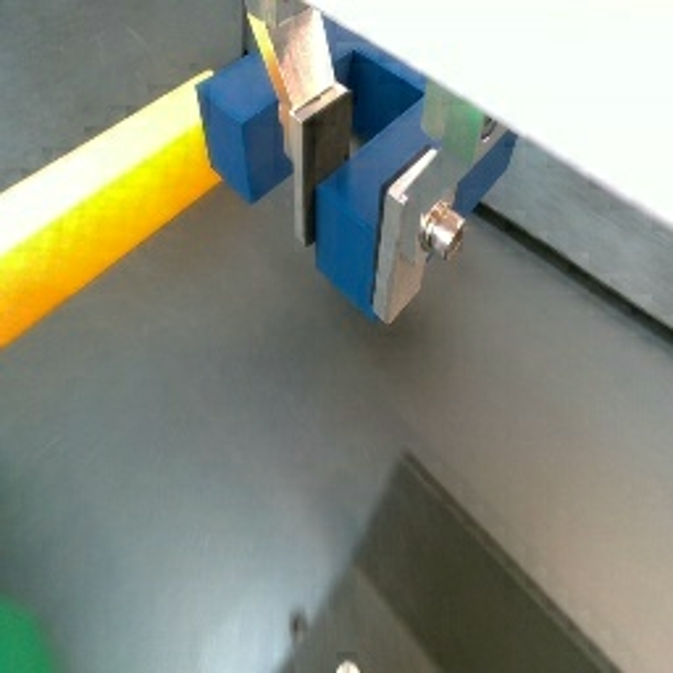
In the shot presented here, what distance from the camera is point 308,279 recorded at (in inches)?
9.39

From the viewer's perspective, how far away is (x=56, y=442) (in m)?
0.193

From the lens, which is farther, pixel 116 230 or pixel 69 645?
pixel 116 230

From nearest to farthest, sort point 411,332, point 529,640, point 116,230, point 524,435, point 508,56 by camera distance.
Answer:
point 508,56
point 529,640
point 524,435
point 411,332
point 116,230

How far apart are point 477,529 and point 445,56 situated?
11.0 cm

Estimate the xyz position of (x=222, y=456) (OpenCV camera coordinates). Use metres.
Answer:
(-0.049, 0.040, 0.189)

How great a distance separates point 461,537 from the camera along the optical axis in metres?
0.136

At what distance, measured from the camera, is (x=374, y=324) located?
223 millimetres

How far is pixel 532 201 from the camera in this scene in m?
0.241

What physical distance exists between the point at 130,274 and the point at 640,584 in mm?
273

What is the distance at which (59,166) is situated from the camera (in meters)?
0.230

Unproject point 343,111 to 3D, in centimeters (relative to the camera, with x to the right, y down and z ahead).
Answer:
(0.5, -5.9, 14.2)

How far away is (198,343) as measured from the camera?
21.8 centimetres

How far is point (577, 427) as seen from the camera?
19.2 centimetres

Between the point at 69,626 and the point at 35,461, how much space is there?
0.207 feet

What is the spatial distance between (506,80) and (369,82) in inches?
5.72

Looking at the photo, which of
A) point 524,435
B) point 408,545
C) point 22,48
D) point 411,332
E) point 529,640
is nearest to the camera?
point 529,640

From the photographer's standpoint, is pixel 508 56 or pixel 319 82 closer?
pixel 508 56

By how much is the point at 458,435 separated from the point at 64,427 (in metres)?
0.188

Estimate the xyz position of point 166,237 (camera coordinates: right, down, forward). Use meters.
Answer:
(-0.101, -0.048, 0.256)

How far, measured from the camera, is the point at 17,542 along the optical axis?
172 mm

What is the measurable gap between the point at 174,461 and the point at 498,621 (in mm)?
140

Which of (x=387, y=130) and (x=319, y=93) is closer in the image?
(x=319, y=93)
